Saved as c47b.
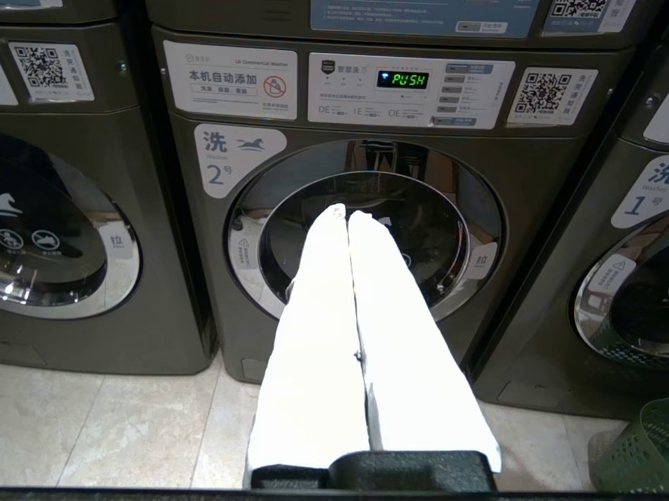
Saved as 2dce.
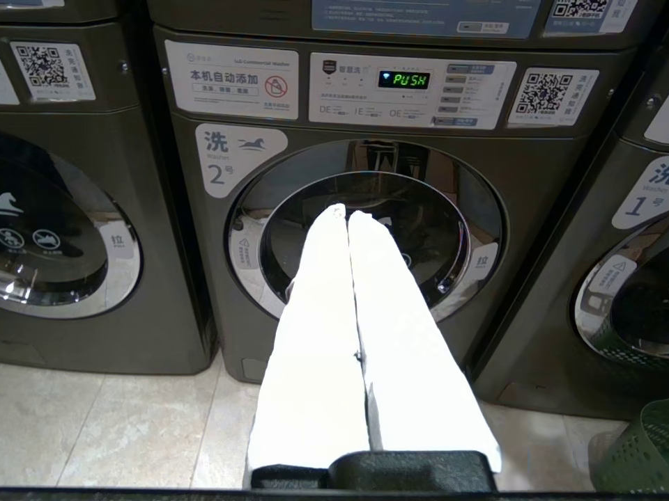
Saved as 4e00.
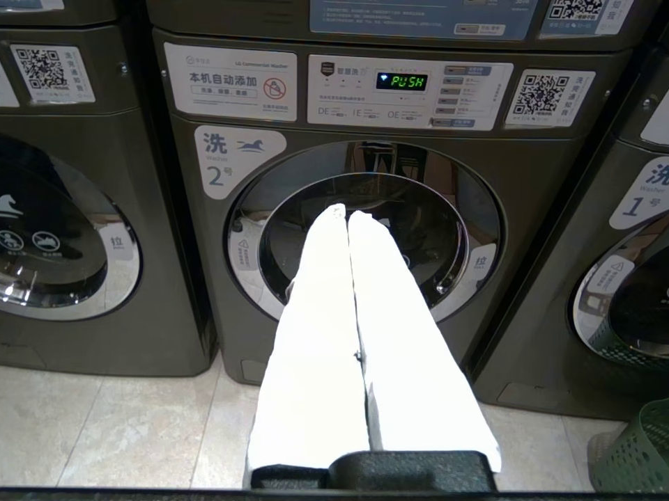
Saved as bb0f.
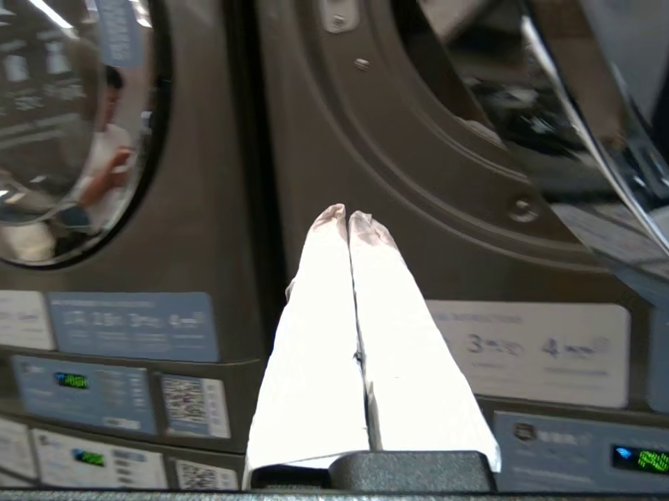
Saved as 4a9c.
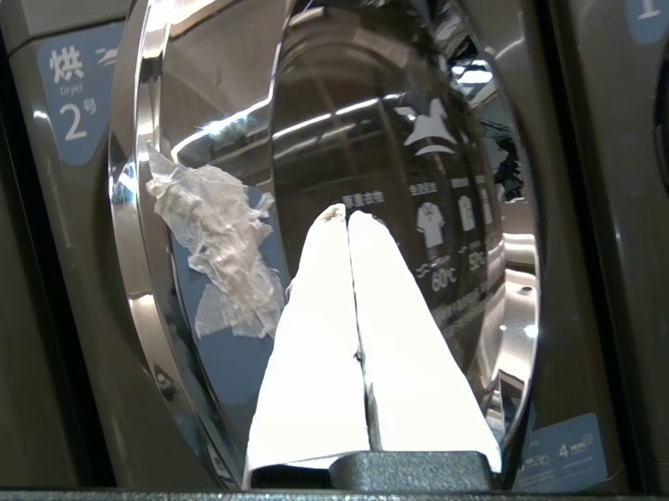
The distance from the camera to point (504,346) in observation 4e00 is 1.140 m.
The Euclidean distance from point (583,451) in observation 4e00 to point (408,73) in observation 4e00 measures 1.141 m.
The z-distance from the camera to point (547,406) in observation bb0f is 0.428 m.
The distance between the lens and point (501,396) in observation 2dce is 1.279 m.
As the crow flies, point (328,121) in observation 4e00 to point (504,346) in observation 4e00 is 0.751 m.
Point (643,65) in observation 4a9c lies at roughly 0.577 m from the camera.
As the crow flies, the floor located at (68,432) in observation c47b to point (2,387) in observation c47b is 0.269 m.
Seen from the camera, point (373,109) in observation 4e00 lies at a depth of 0.676 m.
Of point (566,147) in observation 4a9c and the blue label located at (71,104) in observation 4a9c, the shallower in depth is the blue label located at (71,104) in observation 4a9c.
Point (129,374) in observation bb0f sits 0.632 m from the camera.
